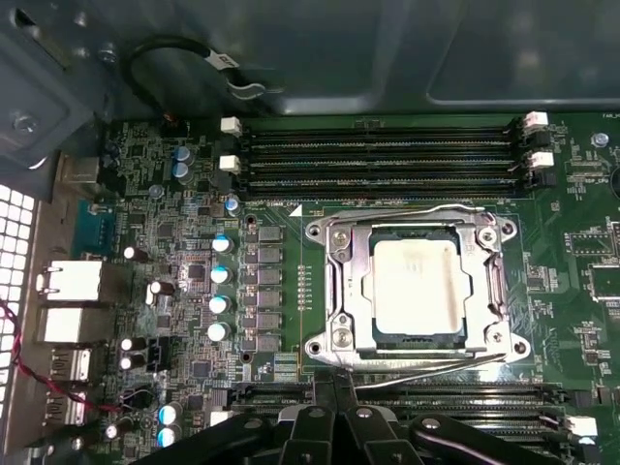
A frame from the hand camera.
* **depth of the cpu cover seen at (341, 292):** 17.9 cm
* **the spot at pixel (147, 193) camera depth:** 19.8 cm
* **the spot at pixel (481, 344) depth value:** 17.0 cm
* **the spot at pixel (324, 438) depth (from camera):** 9.5 cm
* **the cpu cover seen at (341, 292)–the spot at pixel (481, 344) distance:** 6.6 cm
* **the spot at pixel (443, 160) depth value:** 19.4 cm
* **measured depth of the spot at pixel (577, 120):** 19.8 cm
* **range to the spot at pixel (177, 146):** 20.3 cm
